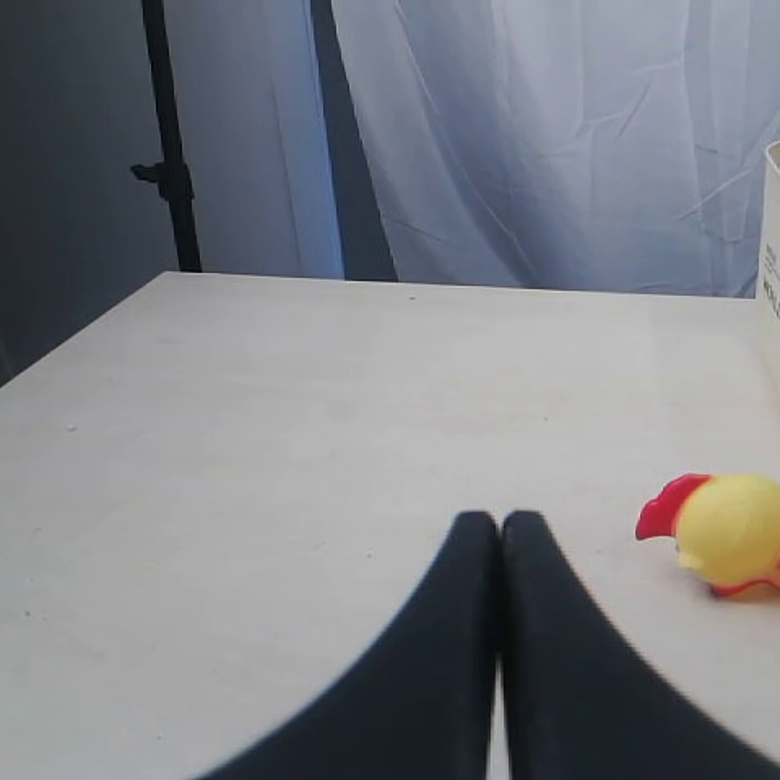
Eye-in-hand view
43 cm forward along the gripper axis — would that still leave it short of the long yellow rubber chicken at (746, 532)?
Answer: Nope.
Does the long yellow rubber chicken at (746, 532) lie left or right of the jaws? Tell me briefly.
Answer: My answer: right.
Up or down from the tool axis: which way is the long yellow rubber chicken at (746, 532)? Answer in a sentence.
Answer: It's down in the gripper's frame.
